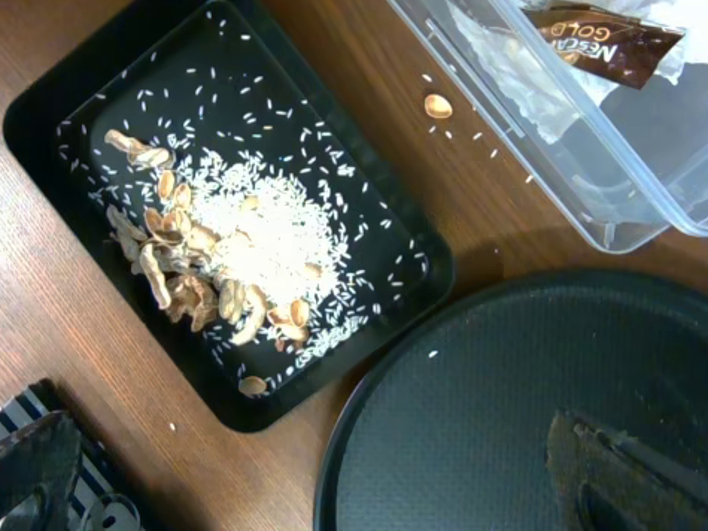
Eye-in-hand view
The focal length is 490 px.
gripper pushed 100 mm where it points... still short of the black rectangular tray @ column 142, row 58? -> Yes.
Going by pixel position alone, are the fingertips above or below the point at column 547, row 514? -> Above.
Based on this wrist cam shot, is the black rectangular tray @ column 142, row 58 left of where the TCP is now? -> Yes.
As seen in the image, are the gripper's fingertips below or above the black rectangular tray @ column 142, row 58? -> Below.
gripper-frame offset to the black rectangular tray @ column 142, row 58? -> 125 mm to the left, 52 mm up, 303 mm forward.
